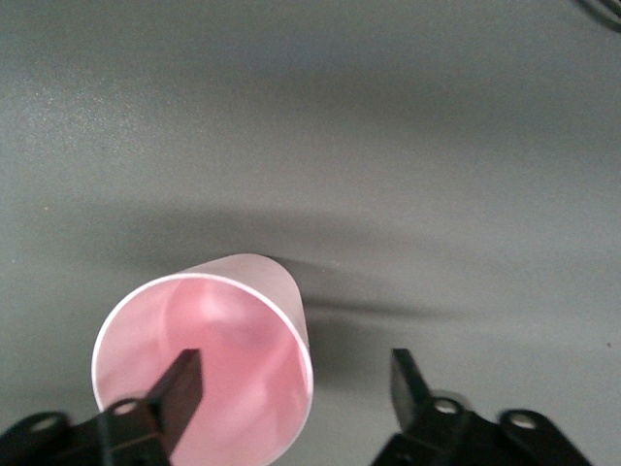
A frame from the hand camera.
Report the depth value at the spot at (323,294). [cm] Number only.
20.8
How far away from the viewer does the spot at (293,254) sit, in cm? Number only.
20.5
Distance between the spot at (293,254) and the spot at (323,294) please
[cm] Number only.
2.8
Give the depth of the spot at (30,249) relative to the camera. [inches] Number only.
8.1
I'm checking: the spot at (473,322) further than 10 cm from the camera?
yes
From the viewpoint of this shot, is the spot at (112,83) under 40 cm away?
yes
